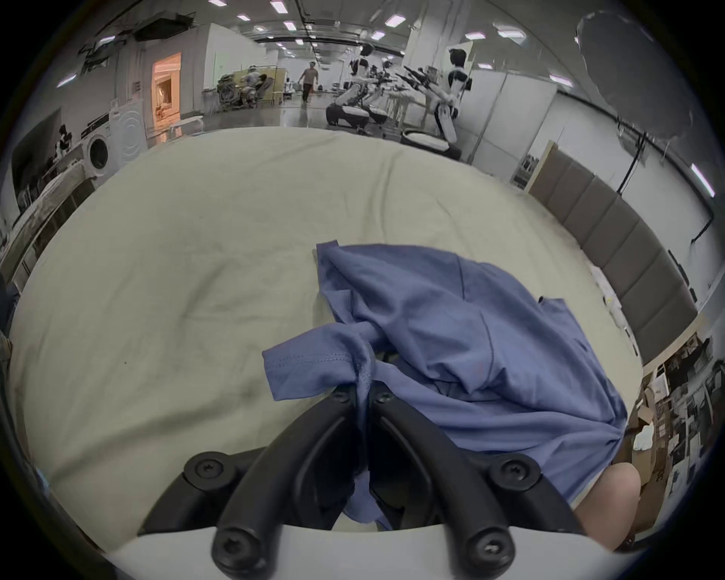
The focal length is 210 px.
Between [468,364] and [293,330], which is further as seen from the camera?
[293,330]

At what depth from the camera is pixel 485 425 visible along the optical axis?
11.1 cm

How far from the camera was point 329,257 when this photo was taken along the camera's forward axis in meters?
0.202

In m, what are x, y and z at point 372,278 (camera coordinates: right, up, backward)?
(0.008, 0.010, -0.170)

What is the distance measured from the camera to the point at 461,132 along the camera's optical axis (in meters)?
2.865

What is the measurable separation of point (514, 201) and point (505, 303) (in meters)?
0.697

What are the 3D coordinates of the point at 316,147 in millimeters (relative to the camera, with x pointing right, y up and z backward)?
(-120, 378, -477)

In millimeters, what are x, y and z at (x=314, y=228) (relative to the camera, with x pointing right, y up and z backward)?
(-58, 76, -249)

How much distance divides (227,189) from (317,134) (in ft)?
1.561

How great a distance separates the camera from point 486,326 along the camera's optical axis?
16.4cm

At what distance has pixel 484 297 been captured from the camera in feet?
0.719

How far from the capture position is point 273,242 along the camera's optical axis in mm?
220

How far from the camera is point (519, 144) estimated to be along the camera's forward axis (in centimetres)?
178.6

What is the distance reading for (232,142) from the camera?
0.458 m

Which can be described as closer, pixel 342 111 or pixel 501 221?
pixel 501 221

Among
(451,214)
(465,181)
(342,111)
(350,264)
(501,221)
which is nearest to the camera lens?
(350,264)

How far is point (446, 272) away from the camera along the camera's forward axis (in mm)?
232

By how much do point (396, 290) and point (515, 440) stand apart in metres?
0.156

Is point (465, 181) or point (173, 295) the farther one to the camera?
point (465, 181)

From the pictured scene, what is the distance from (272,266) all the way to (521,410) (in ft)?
0.890

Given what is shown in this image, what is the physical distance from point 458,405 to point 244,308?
0.177 meters

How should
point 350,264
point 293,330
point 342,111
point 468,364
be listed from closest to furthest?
1. point 468,364
2. point 293,330
3. point 350,264
4. point 342,111

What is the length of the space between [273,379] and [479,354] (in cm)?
14.4
